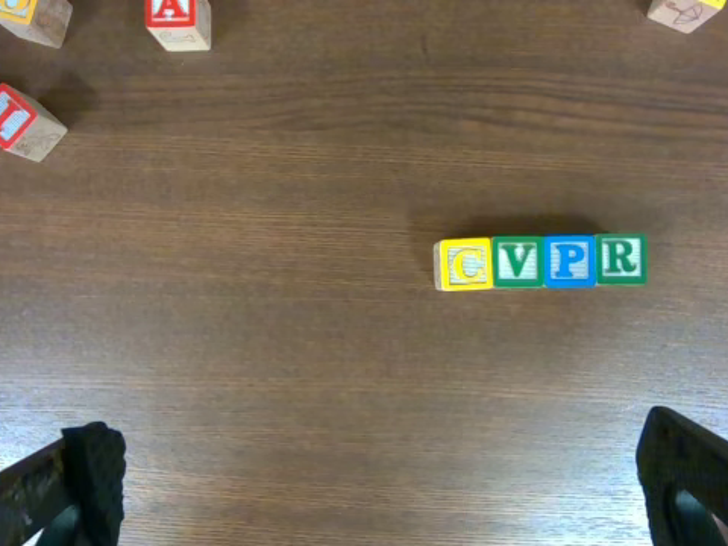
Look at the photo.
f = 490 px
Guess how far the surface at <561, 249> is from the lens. 0.29 metres, roughly.
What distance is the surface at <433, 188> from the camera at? The surface at <433, 188> sits about 0.32 metres away.
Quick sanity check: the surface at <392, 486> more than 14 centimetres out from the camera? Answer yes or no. Yes
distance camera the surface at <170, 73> About 0.32 metres from the camera.
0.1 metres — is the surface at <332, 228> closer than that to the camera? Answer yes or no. No
